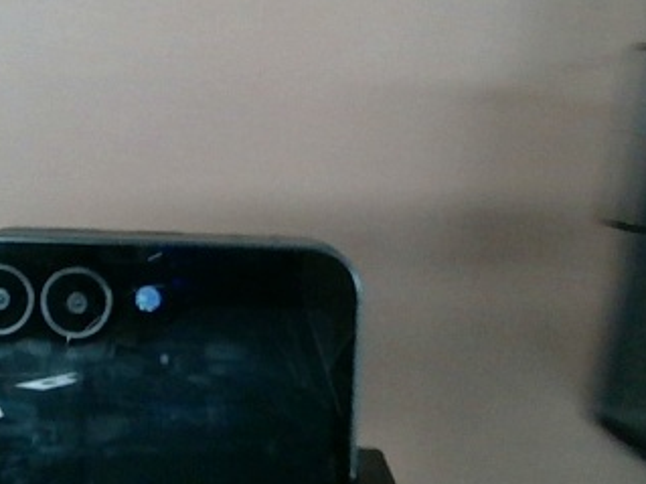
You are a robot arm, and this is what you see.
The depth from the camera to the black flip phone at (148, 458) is 14 centimeters.
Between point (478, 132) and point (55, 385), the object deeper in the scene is point (478, 132).
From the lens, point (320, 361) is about 15 centimeters away.
